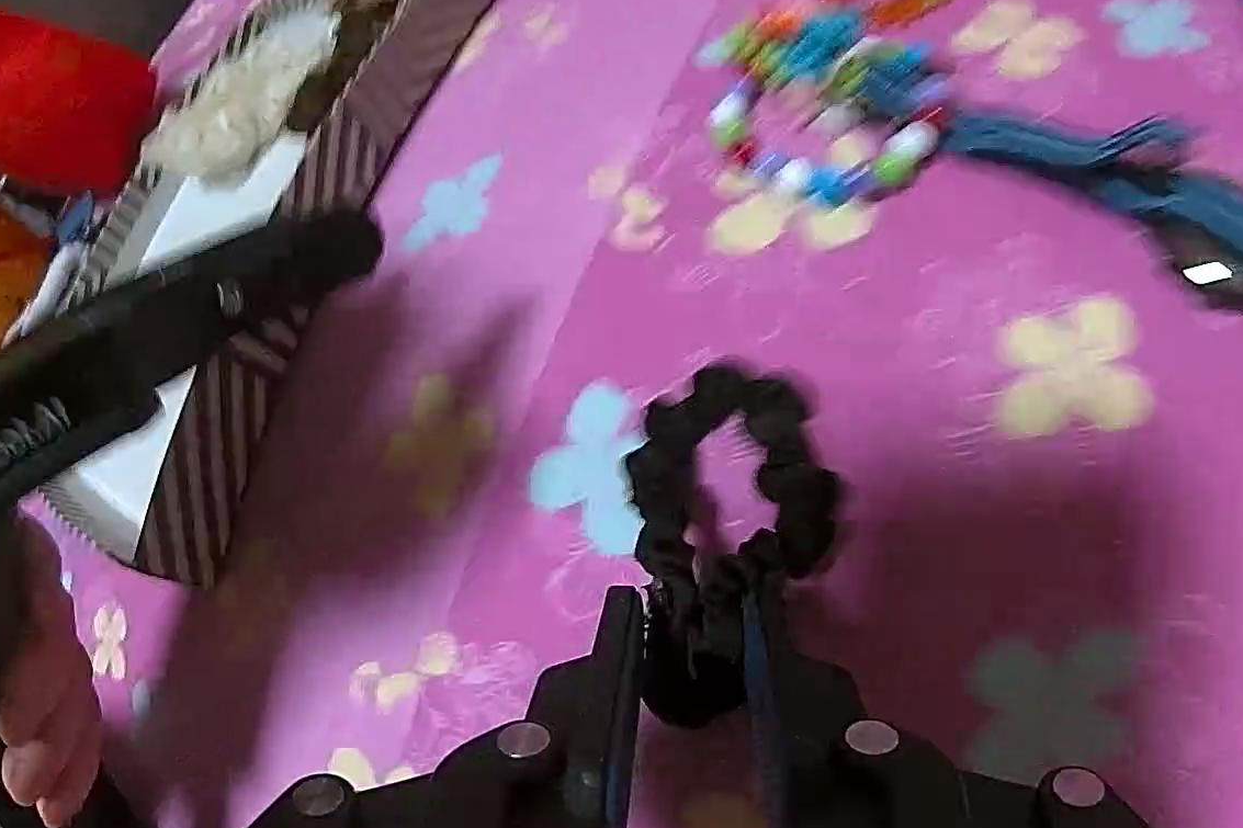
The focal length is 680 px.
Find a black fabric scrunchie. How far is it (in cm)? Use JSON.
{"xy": [696, 612], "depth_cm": 12.6}
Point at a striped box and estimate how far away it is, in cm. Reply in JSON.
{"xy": [183, 533], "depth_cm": 17.9}
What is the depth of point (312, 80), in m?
0.258
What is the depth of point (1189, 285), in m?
0.130
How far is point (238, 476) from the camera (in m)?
0.200
